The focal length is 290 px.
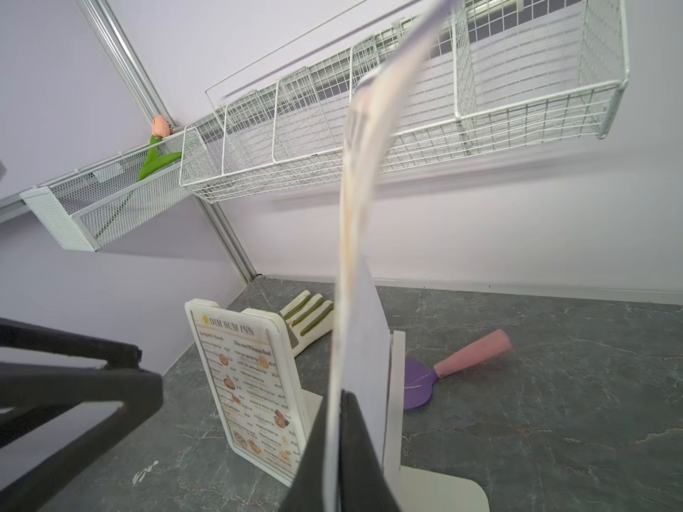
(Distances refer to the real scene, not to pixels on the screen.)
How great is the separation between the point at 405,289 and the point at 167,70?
0.632m

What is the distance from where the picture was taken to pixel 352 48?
380mm

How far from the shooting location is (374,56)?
373 millimetres

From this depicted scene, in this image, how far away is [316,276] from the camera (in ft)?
2.267

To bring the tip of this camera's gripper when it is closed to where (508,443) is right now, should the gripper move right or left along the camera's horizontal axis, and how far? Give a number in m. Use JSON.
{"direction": "right", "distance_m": 0.182}

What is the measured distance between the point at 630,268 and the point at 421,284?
287mm

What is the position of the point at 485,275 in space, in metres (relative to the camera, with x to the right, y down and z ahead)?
(0.242, 0.030, 0.487)

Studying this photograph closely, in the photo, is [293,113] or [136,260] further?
[136,260]

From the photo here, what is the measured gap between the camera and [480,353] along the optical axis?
1.249 feet

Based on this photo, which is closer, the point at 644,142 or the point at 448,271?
the point at 644,142

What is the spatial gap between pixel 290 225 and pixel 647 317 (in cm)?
59.0

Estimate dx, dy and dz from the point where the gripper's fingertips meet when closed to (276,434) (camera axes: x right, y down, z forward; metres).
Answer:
(-0.072, 0.138, 0.230)

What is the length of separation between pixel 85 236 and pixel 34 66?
0.318 metres

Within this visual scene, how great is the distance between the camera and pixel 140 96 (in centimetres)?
59.8

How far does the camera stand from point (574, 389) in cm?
34.0

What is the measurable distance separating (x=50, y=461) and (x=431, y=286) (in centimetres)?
53.0

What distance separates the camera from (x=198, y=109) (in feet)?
1.898

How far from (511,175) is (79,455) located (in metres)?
0.467

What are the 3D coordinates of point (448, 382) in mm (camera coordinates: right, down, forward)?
(145, 158, 394)

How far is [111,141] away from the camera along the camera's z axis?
0.563 m

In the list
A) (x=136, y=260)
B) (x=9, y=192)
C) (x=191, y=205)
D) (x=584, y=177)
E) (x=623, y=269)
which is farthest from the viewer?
(x=191, y=205)

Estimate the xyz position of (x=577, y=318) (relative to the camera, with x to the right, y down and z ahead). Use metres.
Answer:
(0.328, 0.081, 0.408)

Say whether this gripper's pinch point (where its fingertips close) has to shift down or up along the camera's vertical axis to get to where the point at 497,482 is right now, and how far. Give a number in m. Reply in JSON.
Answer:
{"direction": "down", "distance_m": 0.163}

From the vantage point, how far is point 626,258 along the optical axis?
38.5cm

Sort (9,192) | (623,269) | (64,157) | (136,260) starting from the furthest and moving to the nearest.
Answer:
(136,260) > (64,157) > (9,192) > (623,269)

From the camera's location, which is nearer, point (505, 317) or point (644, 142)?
point (644, 142)

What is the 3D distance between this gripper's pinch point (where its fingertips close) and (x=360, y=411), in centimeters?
1.2
